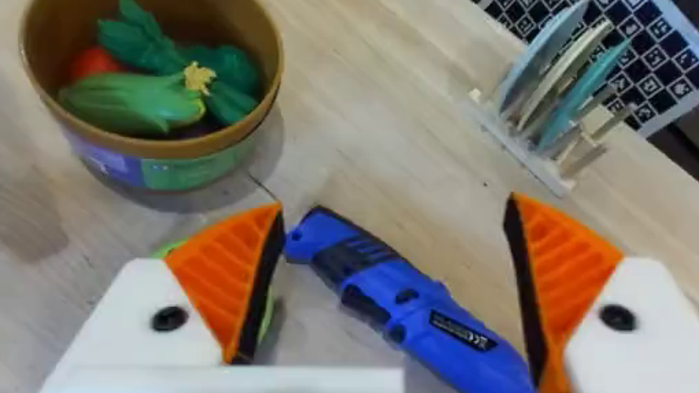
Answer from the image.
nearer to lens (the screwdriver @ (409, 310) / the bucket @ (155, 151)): The bucket
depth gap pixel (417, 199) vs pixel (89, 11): 98 mm
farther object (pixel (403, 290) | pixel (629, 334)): Pixel (403, 290)
